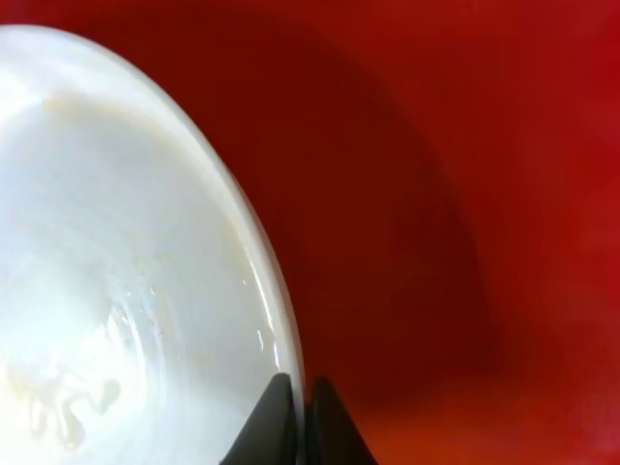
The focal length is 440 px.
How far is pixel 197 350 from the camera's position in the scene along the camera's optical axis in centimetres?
11.4

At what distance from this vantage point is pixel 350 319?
0.105 m

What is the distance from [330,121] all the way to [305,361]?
59 mm

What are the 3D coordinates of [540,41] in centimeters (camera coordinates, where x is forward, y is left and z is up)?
(8.8, -4.6, 3.8)

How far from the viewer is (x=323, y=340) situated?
10.8cm

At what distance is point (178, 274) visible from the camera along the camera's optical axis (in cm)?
11.4

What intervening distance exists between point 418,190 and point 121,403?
0.100m

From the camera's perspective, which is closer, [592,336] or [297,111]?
[592,336]

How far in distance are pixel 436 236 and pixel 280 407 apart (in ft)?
0.161

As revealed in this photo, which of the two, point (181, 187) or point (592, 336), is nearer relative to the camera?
point (592, 336)

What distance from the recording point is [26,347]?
12.5 cm

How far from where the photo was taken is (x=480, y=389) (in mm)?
95

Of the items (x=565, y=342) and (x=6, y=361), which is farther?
(x=6, y=361)

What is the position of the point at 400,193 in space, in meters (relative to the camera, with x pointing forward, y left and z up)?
(0.100, -0.020, 0.009)

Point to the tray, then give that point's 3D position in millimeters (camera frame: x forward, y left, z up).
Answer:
(548, 197), at (89, -48, 7)

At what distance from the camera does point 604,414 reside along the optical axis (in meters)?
0.087

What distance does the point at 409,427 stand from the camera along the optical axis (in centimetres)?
10.1

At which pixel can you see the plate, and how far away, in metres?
(73, 265), 0.122 metres

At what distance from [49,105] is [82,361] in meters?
0.074
